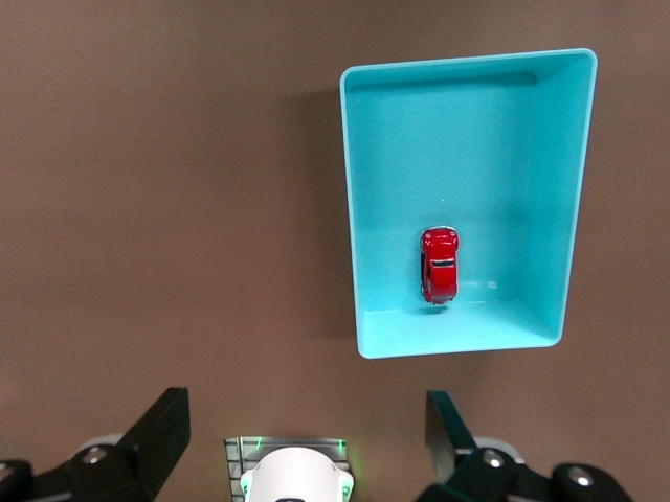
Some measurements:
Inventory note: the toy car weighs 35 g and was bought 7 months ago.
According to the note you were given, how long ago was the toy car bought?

7 months ago

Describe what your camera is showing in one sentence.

A small red toy car sits inside a turquoise rectangular bin on a brown surface, with dark gripper fingers and a white device at the bottom edge of the view.

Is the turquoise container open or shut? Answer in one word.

Open

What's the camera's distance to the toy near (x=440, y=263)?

19.8 inches

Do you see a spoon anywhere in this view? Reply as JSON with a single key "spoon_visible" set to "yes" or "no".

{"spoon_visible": "no"}

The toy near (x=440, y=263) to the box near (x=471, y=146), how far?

5.8 inches

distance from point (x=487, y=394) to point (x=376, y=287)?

10.0 inches

